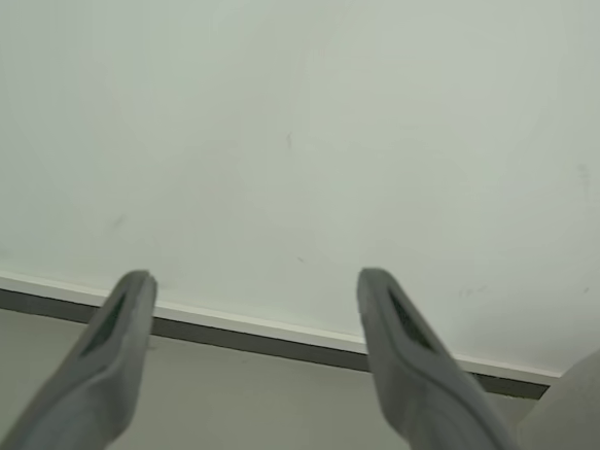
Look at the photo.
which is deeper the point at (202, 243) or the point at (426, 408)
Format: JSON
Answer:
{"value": "point at (202, 243)"}
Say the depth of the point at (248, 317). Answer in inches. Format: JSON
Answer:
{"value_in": 31.5}
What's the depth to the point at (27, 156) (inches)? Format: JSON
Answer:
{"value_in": 24.7}
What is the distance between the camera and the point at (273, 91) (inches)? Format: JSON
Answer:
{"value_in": 24.9}
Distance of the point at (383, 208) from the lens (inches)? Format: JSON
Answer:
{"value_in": 29.0}
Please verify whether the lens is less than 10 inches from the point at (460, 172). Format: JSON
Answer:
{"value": false}
